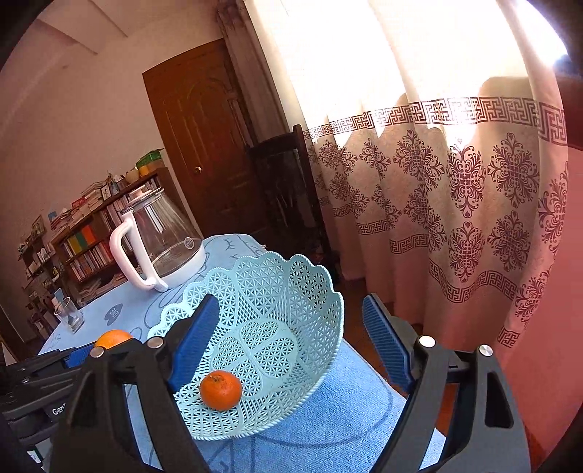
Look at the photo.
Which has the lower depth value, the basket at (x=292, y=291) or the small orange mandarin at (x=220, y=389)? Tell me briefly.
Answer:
The small orange mandarin.
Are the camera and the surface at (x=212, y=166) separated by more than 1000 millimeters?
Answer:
Yes.
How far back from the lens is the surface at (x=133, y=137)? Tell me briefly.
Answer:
It's about 1499 millimeters away.
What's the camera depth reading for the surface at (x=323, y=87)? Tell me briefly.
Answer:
It's 635 millimeters away.
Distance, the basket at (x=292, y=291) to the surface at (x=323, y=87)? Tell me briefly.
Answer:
I'd say 704 millimeters.
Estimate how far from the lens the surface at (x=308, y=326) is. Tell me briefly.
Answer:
It's roughly 212 millimeters from the lens.
